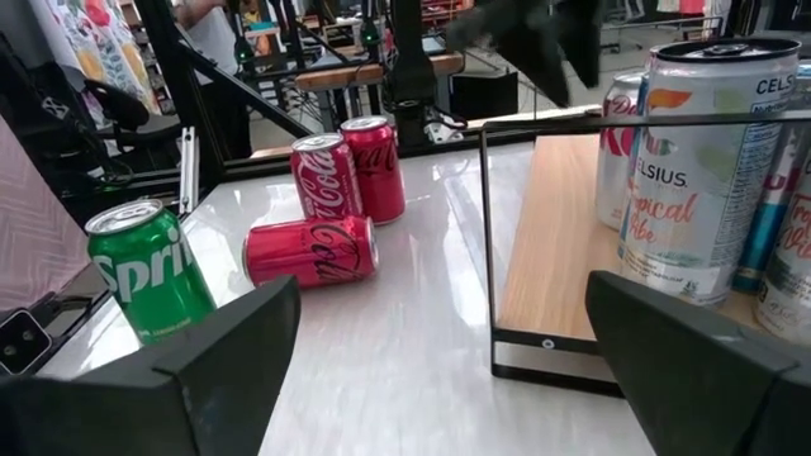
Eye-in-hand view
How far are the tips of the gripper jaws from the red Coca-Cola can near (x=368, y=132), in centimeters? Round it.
37
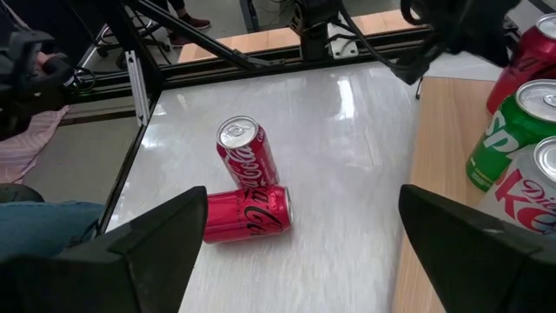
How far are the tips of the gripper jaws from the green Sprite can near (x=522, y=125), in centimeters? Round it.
26
